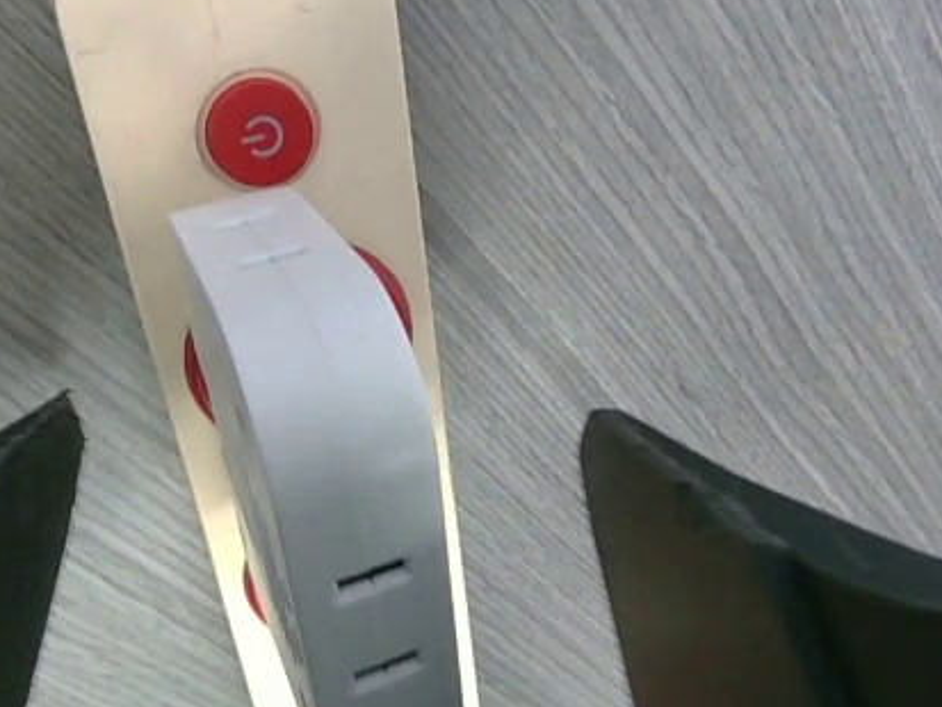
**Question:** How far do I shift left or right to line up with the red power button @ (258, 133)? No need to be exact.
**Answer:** 1 cm left.

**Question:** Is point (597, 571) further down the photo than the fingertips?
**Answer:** Yes.

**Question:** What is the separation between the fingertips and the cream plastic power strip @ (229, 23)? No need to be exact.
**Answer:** 7 cm.

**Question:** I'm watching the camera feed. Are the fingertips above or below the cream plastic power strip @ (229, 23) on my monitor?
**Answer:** Below.

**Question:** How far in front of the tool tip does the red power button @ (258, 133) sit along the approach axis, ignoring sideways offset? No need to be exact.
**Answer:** 2 cm.

